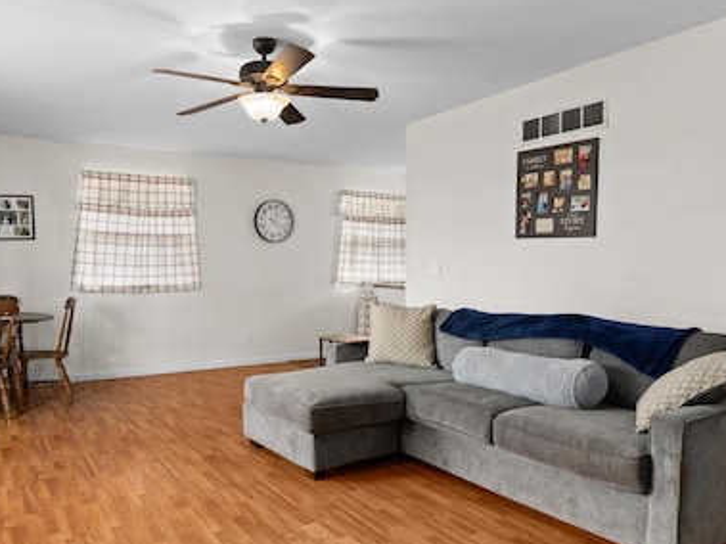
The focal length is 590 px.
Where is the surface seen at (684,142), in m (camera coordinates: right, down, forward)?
(1.68, -0.68, 3.28)

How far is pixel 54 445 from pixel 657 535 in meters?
3.38

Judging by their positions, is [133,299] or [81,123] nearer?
[81,123]

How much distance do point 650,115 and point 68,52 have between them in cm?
326

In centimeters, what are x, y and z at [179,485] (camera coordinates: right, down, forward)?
(-98, 113, 306)

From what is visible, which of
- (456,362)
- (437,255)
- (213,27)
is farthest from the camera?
(437,255)

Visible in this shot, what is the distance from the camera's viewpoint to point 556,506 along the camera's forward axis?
2.70 metres

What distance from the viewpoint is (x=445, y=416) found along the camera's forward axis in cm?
313

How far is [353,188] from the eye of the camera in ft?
24.1

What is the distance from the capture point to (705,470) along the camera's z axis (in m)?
2.36

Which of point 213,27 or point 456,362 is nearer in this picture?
point 213,27

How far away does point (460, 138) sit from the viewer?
4.59 m

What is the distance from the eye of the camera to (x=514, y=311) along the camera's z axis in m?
4.19

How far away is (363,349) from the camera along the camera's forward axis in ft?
14.5

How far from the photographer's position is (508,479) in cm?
290

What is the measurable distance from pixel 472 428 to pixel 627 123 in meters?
1.97

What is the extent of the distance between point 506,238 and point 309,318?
11.1 feet

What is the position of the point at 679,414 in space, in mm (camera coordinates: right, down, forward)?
(1184, 540, 2347)

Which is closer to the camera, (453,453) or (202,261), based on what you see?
(453,453)

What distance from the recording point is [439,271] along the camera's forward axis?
4787mm

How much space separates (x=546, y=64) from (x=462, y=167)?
1.07 meters

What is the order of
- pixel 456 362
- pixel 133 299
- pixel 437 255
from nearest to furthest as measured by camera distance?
pixel 456 362 → pixel 437 255 → pixel 133 299

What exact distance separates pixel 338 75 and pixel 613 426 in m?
2.53
